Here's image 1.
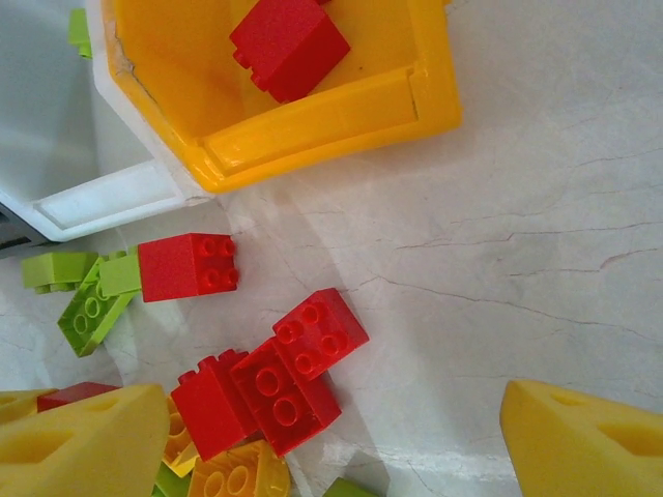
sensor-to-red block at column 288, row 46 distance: 0.175 m
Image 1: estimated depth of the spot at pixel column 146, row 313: 0.257 m
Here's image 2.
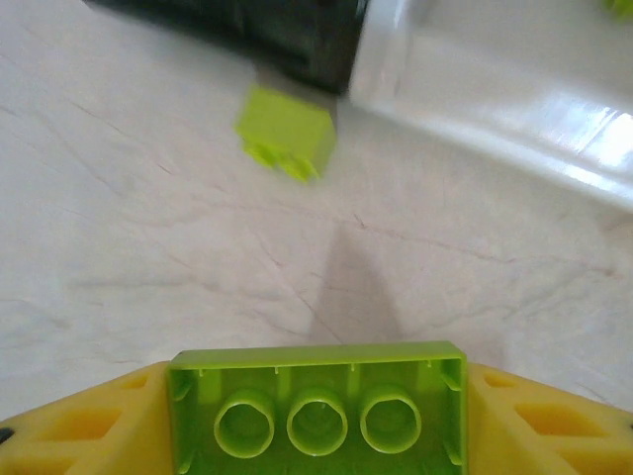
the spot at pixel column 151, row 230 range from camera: 0.179 m
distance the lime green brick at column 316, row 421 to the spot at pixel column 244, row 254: 0.098 m
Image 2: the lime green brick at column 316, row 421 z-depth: 0.084 m
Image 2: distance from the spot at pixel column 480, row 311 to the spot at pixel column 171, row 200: 0.142 m
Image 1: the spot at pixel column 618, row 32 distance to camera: 0.155 m
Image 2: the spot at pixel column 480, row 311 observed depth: 0.155 m
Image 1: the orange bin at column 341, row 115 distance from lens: 0.158 m
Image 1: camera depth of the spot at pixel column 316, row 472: 0.208 m
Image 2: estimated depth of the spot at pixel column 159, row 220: 0.178 m
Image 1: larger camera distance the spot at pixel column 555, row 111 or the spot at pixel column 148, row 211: the spot at pixel column 148, row 211
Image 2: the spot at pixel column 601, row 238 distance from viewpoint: 0.149 m
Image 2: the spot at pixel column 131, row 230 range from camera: 0.180 m
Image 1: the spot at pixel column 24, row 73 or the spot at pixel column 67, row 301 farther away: the spot at pixel column 67, row 301
